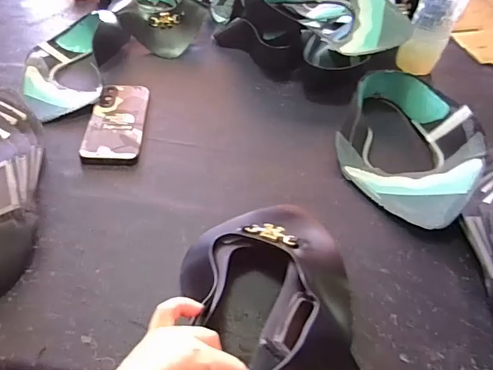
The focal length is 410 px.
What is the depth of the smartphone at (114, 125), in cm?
58.5
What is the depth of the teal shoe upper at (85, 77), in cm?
65.2
